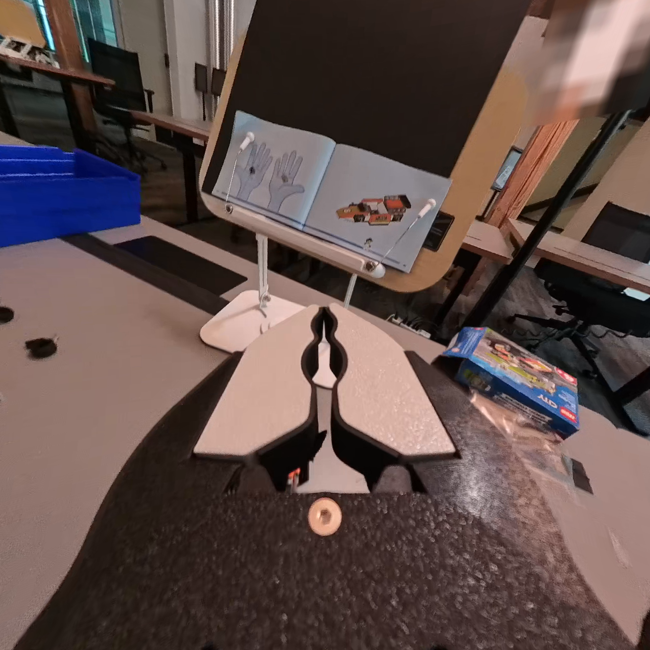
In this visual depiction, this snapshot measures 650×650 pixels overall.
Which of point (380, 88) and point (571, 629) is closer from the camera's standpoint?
point (571, 629)

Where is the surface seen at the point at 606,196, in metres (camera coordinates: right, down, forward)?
(4.273, -1.950, 4.139)

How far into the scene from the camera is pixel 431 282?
30.1 cm

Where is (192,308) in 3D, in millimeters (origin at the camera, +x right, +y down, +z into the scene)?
(-212, -26, 436)

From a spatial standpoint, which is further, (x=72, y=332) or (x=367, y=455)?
(x=72, y=332)

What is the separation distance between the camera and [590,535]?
29.7cm

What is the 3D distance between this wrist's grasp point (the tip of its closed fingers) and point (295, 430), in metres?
0.084

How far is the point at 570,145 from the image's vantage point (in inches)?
186.06

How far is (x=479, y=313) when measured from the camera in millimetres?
1388

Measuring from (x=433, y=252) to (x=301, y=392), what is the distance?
26.7 centimetres

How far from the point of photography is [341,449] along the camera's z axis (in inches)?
2.95

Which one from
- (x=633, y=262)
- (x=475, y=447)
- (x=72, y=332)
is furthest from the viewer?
(x=633, y=262)

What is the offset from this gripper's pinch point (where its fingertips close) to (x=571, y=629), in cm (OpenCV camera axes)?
(3.4, 5.1, -10.6)

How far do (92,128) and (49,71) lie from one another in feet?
4.339

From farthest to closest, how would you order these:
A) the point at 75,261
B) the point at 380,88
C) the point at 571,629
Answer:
1. the point at 75,261
2. the point at 380,88
3. the point at 571,629

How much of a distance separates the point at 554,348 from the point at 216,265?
101.77 inches

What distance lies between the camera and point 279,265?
2136mm

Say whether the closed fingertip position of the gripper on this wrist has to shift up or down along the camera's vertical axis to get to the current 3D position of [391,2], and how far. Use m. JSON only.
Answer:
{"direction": "up", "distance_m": 0.323}

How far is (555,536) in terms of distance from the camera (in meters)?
0.050

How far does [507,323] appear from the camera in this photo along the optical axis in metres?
2.302

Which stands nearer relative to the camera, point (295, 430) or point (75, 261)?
point (295, 430)

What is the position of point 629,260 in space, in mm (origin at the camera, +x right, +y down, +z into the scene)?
(1843, -392, 1651)

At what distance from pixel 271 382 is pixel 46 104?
7.204 m

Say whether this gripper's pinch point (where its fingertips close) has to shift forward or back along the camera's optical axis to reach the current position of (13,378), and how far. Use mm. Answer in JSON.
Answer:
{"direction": "forward", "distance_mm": 139}

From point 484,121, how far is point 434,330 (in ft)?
5.603

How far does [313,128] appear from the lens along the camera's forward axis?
1.023ft

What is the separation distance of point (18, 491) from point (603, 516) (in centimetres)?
58.3
